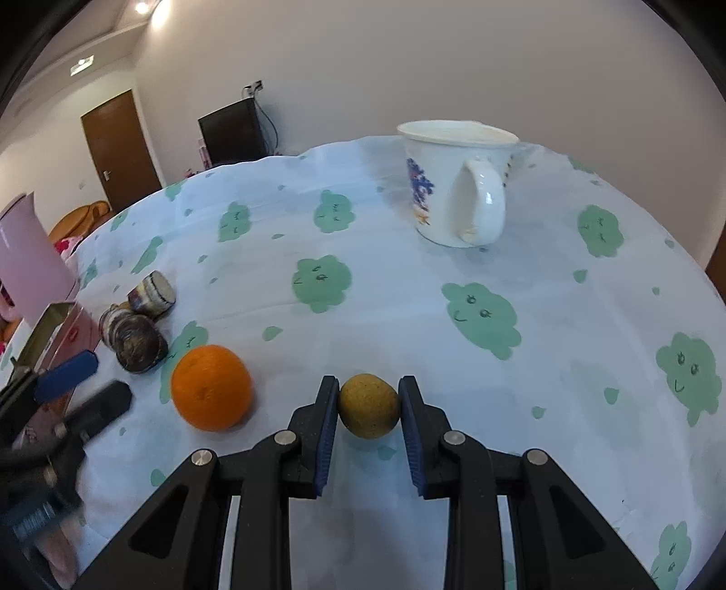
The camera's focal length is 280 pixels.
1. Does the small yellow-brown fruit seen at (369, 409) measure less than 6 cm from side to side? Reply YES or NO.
YES
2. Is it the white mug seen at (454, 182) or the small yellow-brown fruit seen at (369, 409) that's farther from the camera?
white mug
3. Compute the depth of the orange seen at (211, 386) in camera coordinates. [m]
0.114
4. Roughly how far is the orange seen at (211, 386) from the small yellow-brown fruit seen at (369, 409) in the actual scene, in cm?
7.5
